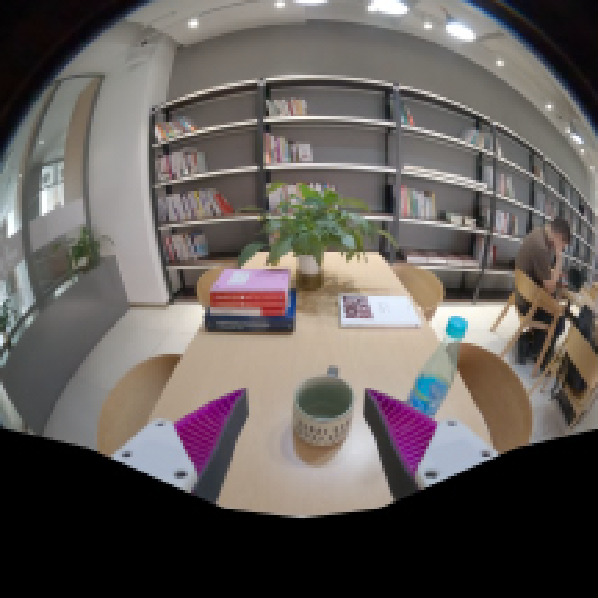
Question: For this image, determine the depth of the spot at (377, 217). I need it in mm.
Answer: The scene depth at the spot at (377, 217) is 1829 millimeters.

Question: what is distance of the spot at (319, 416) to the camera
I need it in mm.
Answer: From where the picture was taken, the spot at (319, 416) is about 410 millimeters away.

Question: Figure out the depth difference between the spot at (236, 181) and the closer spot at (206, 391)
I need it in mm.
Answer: Relative to the spot at (206, 391), the spot at (236, 181) is further back by 1546 millimeters.

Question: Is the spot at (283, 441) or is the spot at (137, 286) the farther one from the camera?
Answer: Of the spot at (283, 441) and the spot at (137, 286), the camera is farther from the spot at (137, 286).

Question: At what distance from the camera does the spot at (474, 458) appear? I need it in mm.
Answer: The z-distance from the camera to the spot at (474, 458) is 60 millimeters.

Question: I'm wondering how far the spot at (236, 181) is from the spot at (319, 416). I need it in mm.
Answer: Straight-line distance, the spot at (319, 416) to the spot at (236, 181): 2158 millimeters.

